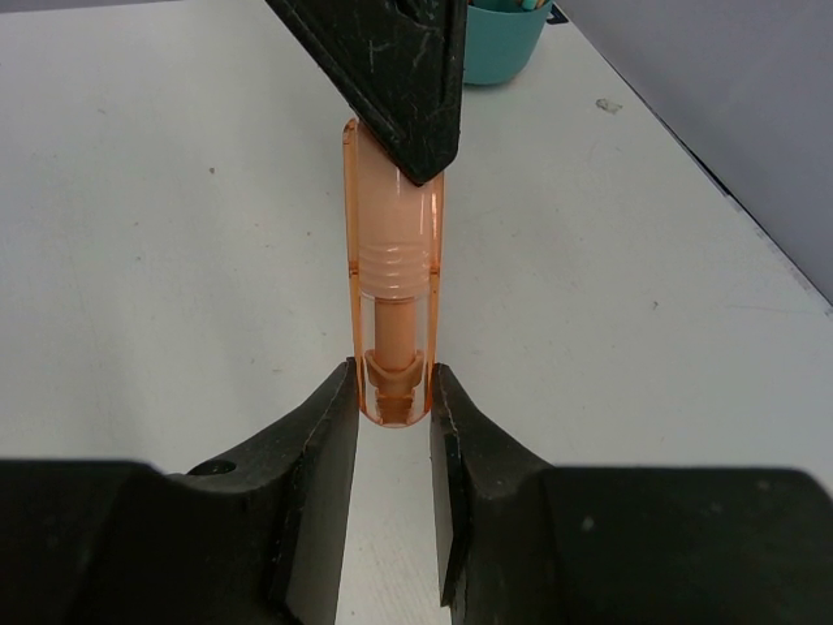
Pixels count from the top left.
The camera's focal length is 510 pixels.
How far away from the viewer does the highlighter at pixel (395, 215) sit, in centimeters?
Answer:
12.4 centimeters
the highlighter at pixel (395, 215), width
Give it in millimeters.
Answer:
23 millimeters
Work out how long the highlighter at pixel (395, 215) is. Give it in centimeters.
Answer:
6.9 centimeters
